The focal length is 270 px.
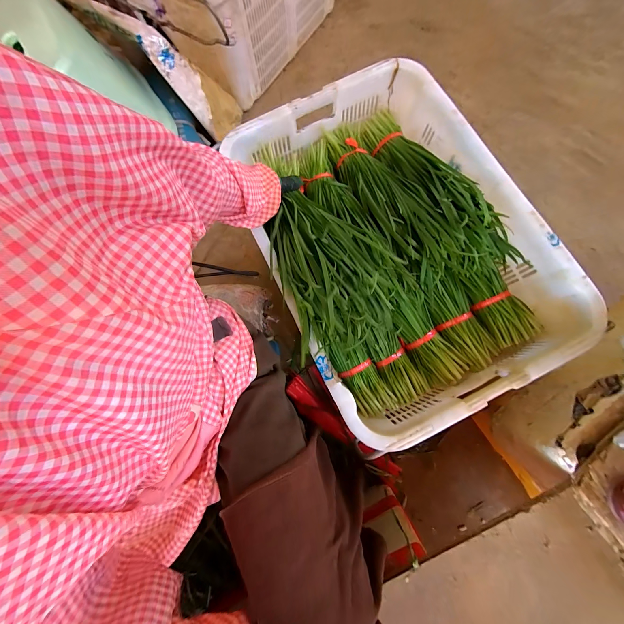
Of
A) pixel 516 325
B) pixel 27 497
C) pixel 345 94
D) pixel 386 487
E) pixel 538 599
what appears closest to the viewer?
pixel 27 497

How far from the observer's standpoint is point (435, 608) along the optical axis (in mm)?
377

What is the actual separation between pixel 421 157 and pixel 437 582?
29.66 inches

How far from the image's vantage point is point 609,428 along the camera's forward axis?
1.222ft

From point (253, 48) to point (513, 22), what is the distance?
1068mm

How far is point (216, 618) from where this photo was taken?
1.026 feet

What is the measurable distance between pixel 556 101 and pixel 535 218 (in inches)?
38.50

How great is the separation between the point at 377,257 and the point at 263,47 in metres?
0.918

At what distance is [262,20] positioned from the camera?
0.834 meters

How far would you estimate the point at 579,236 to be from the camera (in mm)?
859

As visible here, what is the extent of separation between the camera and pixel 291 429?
0.391 m

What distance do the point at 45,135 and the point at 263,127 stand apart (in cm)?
52.8

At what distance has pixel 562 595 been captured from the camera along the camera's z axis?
1.209ft

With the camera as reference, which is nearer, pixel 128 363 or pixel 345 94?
pixel 128 363

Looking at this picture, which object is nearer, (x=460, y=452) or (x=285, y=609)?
(x=285, y=609)

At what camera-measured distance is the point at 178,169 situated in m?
0.243

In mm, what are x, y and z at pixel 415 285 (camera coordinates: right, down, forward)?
(202, -53, 528)

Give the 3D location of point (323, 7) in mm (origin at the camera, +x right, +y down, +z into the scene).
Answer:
(45, -1161, 1030)

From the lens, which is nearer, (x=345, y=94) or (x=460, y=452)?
(x=345, y=94)

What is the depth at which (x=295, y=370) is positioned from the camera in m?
0.805

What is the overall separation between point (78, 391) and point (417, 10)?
5.404 ft

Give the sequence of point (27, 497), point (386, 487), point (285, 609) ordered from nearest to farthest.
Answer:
point (27, 497)
point (285, 609)
point (386, 487)

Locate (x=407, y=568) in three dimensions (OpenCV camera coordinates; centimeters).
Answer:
(13.6, 36.5, 38.7)
